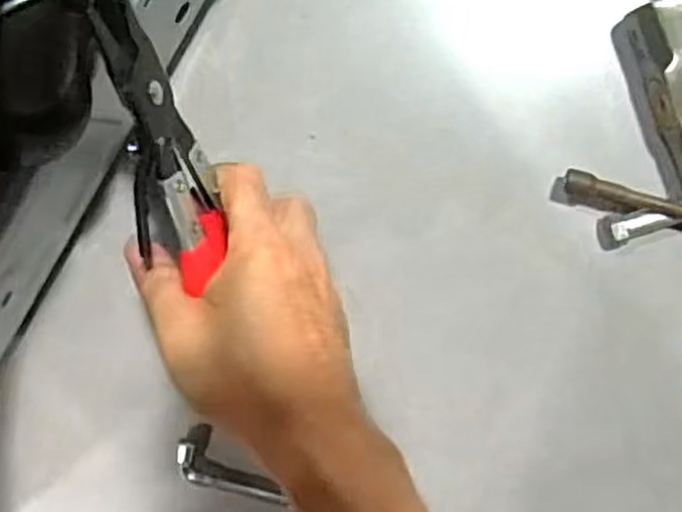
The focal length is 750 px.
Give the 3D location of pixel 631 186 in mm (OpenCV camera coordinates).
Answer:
(174, -42, 447)

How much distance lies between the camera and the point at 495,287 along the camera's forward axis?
0.464m

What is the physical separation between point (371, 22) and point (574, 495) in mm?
318

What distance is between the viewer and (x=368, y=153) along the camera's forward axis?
0.456 meters

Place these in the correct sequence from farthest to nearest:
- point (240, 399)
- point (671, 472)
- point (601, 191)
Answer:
1. point (671, 472)
2. point (601, 191)
3. point (240, 399)

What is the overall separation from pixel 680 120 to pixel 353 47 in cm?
19.1

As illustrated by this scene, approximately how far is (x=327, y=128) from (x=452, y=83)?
8.0cm

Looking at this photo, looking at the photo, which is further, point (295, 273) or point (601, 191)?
point (601, 191)

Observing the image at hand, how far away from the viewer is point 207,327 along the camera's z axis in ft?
0.983

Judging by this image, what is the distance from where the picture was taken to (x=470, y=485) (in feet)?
1.548

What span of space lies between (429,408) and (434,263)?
0.089 meters

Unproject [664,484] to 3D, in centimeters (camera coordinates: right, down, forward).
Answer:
(20.0, 14.0, 47.3)

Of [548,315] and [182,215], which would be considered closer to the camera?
[182,215]

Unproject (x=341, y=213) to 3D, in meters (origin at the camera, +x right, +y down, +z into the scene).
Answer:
(0.000, -0.027, 0.463)

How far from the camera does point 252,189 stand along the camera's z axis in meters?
0.334

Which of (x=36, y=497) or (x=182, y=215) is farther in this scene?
(x=36, y=497)

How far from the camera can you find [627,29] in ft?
1.393

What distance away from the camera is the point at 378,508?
27.7 centimetres

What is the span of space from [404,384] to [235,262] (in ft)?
0.621

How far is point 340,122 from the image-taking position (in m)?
0.456

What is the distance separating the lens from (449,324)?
46.8 cm

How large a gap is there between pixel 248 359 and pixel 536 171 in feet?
0.773

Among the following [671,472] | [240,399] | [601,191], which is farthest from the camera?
[671,472]
